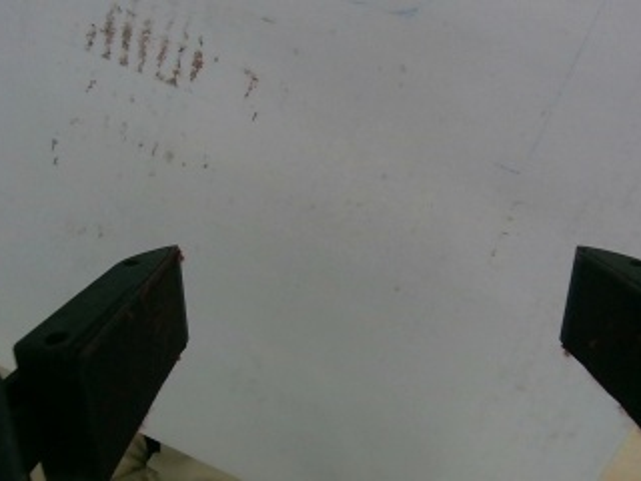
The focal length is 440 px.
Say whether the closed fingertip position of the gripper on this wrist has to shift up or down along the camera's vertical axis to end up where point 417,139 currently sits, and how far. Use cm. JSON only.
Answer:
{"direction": "up", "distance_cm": 6.4}

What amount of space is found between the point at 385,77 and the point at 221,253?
0.480ft

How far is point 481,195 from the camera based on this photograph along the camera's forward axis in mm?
247

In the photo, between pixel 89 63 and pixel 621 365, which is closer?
pixel 621 365

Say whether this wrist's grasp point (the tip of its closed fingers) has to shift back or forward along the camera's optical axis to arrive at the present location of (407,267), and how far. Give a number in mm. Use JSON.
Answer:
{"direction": "forward", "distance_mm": 150}

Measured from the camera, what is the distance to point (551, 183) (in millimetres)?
240

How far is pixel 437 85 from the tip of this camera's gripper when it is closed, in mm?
168

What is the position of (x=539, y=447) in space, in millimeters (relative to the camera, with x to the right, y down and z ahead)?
(139, 131, 270)

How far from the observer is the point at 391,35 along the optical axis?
0.787ft

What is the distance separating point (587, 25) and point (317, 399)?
269 mm

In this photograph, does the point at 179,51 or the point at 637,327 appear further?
the point at 179,51

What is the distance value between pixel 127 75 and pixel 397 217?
18.7cm

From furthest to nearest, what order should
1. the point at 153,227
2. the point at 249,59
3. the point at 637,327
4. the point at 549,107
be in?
the point at 153,227, the point at 249,59, the point at 549,107, the point at 637,327

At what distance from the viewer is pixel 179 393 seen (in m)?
0.306

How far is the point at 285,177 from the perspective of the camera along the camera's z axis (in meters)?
0.265

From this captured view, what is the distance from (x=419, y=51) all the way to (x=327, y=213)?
105 mm

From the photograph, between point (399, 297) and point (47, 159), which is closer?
point (399, 297)

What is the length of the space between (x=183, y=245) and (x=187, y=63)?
11.2 centimetres

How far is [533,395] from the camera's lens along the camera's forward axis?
26.4cm

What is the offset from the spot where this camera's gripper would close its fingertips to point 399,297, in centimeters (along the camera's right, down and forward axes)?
(3.7, 2.9, 15.5)

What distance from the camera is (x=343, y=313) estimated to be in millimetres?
275

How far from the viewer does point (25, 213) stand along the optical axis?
29.9cm

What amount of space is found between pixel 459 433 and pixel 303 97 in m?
0.232

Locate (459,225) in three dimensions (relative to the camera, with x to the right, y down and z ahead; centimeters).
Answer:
(8.2, -0.9, 25.3)

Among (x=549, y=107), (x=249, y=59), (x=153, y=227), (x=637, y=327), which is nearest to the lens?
(x=637, y=327)

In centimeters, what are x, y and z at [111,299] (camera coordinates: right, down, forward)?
(-3.4, 1.0, 7.2)

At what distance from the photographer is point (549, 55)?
228 millimetres
